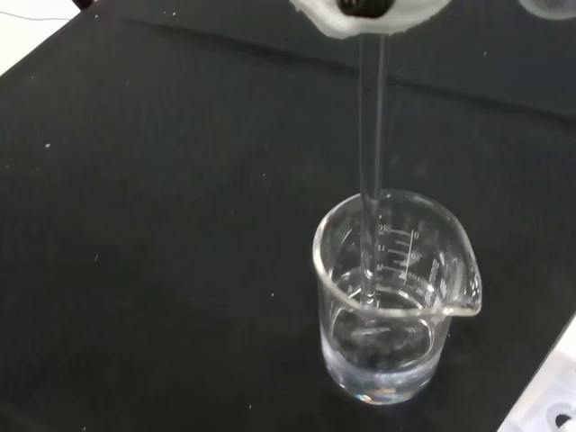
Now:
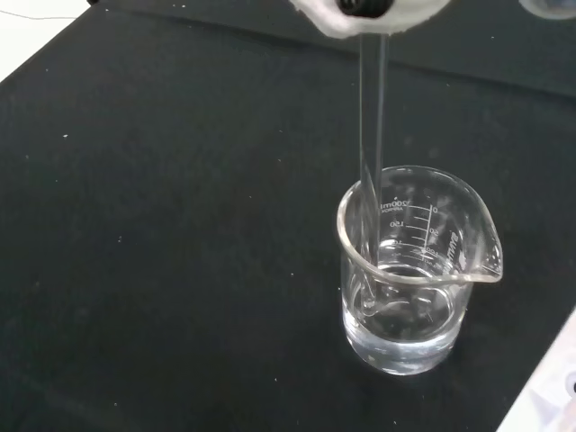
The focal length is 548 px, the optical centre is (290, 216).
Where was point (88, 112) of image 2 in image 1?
[73, 121]
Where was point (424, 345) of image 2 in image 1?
[402, 375]
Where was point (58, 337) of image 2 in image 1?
[29, 355]
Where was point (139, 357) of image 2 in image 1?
[111, 379]
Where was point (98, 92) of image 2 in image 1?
[84, 100]
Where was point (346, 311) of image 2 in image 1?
[324, 337]
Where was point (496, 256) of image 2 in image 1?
[475, 287]
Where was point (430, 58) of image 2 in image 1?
[422, 74]
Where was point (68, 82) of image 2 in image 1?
[54, 89]
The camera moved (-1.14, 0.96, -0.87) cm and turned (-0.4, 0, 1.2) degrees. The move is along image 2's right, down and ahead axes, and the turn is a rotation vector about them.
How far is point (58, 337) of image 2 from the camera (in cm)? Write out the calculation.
Match in image 1: (29, 355)
Lens distortion: small
Corrected for the turn = (29, 355) rotated by (0.4, 0, -1.2) degrees = (32, 356)
Parallax in x = 32 − 58 = -26 px
Pixels from centre = 32 − 290 = -258 px
Depth = (focal length × move right − pixels from centre × move ahead) / parallax = (548 × (-1.14) − (-258) × (-0.87)) / (-26) = (-624.72 − 224.46) / (-26) = -849.18 / (-26) = 32.7 cm
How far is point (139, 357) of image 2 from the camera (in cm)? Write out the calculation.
Match in image 1: (111, 379)
Lens distortion: small
Corrected for the turn = (111, 379) rotated by (0.4, 0, -1.2) degrees = (115, 379)
Parallax in x = 115 − 139 = -24 px
Pixels from centre = 115 − 290 = -175 px
Depth = (focal length × move right − pixels from centre × move ahead) / parallax = (548 × (-1.14) − (-175) × (-0.87)) / (-24) = (-624.72 − 152.25) / (-24) = -776.97 / (-24) = 32.4 cm
